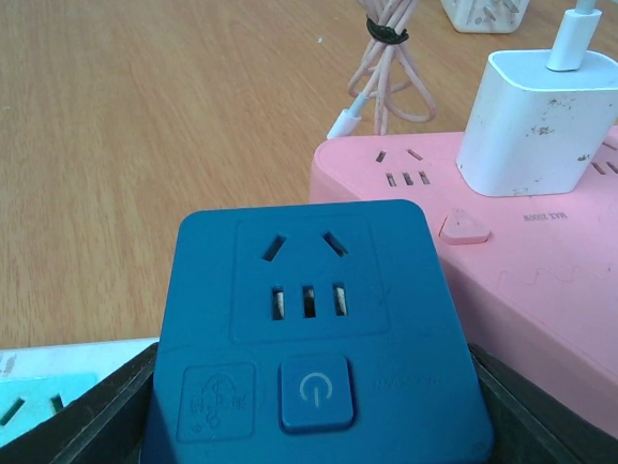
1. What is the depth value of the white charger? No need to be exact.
13 centimeters.
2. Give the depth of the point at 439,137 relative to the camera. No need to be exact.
17 centimeters.
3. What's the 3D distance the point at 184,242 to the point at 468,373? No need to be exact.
6 centimeters.
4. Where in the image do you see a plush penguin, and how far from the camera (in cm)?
Not in the image.
